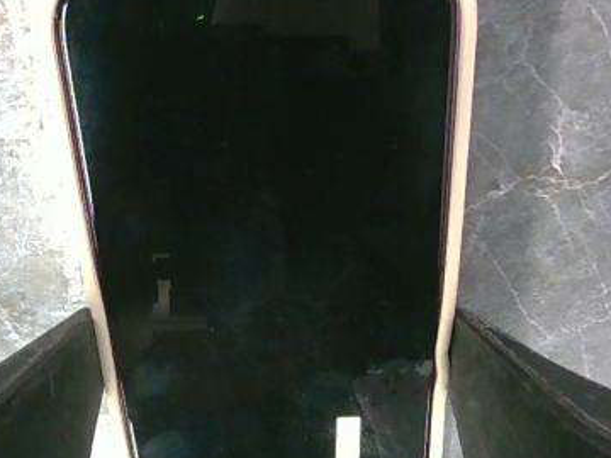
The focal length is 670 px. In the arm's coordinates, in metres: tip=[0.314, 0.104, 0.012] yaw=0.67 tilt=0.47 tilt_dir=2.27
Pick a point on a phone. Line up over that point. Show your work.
Phone: pixel (263, 214)
Where the gripper would land: (277, 324)
Error right in the image ≈ -0.001 m
Error up in the image ≈ 0.029 m
Image right, in the arm's axes = (cos(yaw), sin(yaw)) = (cos(0.67), sin(0.67)) = (0.784, 0.621)
Image up, in the arm's axes = (-sin(yaw), cos(yaw)) = (-0.621, 0.784)
Move = error right · image right + error up · image up = -0.001 · (0.784, 0.621) + 0.029 · (-0.621, 0.784) = (-0.019, 0.022) m
New position = tip + move = (0.314, 0.104) + (-0.019, 0.022) = (0.295, 0.126) m
Distance to move = √((-0.019)² + 0.022²) = 0.029 m
Lined up before moving (within 0.02 m)? 0.029 ≥ 0.02, so no
